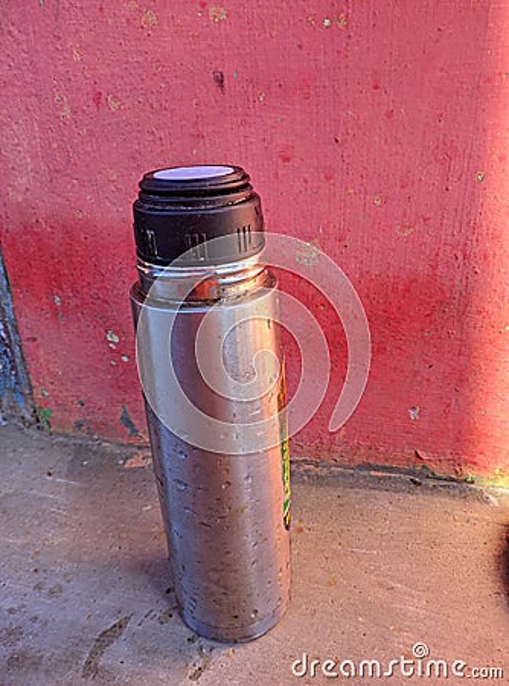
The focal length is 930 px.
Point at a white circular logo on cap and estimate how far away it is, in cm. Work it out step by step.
Pixel: (192, 173)
Endpoints: (154, 176), (232, 169)
Span in the image = √((232 - 154)² + (176 - 169)²) = 78 px
Physical span ≈ 3.9 cm
Distance from the camera = focal length · physical span / span in the image = 930 · 3.9 / 78 = 46.5 cm
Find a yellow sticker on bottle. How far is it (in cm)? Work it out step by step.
Pixel: (284, 444)
Endpoints: (282, 362), (287, 528)
Span in the image = √((287 - 282)² + (528 - 362)²) = 166 px
Physical span ≈ 9.1 cm
Distance from the camera = focal length · physical span / span in the image = 930 · 9.1 / 166 = 51.0 cm
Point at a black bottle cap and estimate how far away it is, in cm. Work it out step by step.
Pixel: (197, 215)
Endpoints: (134, 217), (261, 214)
Span in the image = √((261 - 134)² + (217 - 214)²) = 127 px
Physical span ≈ 6.1 cm
Distance from the camera = focal length · physical span / span in the image = 930 · 6.1 / 127 = 44.7 cm
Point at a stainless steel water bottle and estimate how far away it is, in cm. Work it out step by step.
Pixel: (214, 395)
Endpoints: (191, 166), (236, 637)
Span in the image = √((236 - 191)² + (637 - 166)²) = 473 px
Physical span ≈ 24.3 cm
Distance from the camera = focal length · physical span / span in the image = 930 · 24.3 / 473 = 47.8 cm
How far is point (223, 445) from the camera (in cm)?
48.4
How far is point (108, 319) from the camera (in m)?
0.678
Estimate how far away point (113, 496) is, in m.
0.676
